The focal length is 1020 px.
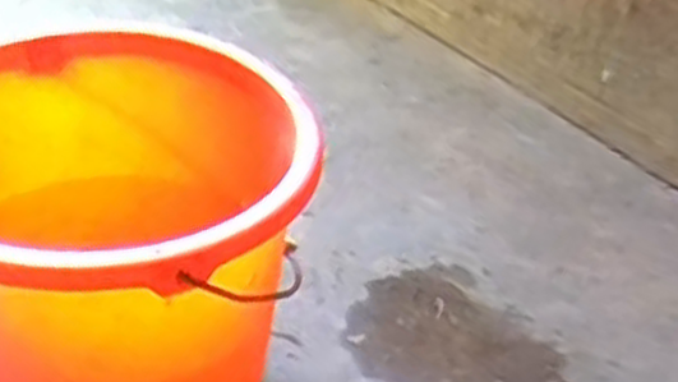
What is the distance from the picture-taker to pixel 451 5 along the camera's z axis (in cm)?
154.5

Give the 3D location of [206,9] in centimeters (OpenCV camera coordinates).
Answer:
(-21.0, -28.6, 165.2)

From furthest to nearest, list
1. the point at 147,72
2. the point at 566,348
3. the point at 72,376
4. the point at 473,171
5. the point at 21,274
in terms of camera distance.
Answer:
the point at 473,171, the point at 566,348, the point at 147,72, the point at 72,376, the point at 21,274

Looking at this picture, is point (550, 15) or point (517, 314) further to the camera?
point (550, 15)

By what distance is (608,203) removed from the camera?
128.8 cm

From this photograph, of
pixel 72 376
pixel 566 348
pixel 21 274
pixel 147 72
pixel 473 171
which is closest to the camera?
pixel 21 274

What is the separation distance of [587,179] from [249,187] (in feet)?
1.760

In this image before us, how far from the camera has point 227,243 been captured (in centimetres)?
69.9

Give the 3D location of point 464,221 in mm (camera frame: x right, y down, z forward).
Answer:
(155, 38, 1263)

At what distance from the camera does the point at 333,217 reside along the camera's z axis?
1.211 m

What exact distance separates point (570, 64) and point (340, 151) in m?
0.353

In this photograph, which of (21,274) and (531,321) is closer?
(21,274)

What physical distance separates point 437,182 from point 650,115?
29.5 centimetres

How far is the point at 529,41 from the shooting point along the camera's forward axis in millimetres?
1435

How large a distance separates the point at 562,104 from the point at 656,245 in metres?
0.283

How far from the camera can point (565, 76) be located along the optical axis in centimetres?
141.7

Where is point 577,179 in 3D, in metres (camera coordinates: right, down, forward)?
(0.309, -0.015, 1.317)

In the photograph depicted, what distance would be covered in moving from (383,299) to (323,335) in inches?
3.77

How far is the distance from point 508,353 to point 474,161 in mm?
375

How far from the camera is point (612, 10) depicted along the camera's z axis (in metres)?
1.341

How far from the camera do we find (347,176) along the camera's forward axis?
4.175ft

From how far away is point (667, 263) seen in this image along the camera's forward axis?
1217 mm

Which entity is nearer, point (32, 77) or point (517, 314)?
point (32, 77)
